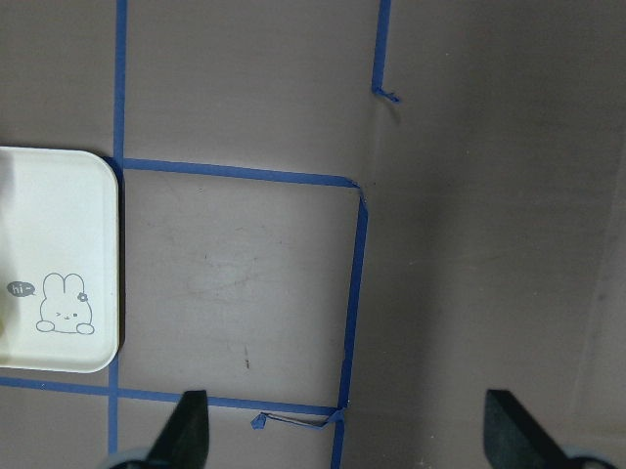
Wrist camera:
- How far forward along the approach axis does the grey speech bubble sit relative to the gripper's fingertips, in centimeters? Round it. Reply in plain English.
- 29cm from the fingertips.
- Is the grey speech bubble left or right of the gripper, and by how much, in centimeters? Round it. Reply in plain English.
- Probably 31cm to the left.
